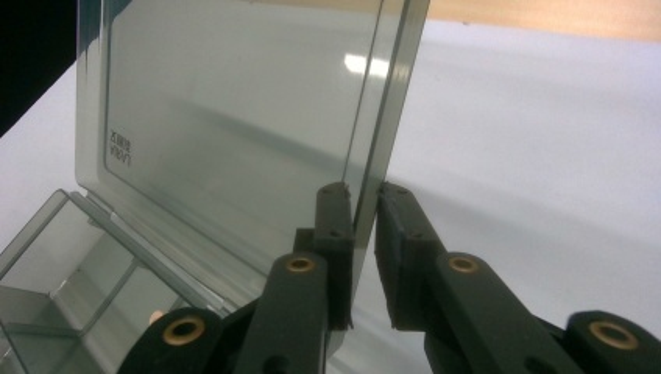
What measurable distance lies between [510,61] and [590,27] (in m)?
0.065

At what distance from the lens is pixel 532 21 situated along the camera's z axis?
22.2 cm

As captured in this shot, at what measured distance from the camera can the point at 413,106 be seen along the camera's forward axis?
197 millimetres

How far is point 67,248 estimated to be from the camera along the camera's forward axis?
0.217 meters

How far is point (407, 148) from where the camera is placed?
185 millimetres

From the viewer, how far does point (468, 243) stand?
0.152 meters

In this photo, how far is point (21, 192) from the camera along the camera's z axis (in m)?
0.293

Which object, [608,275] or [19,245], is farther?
[19,245]

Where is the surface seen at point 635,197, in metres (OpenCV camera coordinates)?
(0.126, 0.004, 0.139)

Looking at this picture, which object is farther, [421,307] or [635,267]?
[635,267]

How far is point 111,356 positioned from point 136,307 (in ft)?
0.087

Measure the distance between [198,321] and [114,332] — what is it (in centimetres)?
18.0

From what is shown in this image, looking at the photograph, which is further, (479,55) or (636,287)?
(479,55)

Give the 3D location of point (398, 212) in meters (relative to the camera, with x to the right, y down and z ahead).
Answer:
(0.017, 0.007, 0.086)

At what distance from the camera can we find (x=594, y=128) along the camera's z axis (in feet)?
0.515

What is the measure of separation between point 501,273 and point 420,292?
0.283ft

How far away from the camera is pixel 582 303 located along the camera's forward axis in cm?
12.8
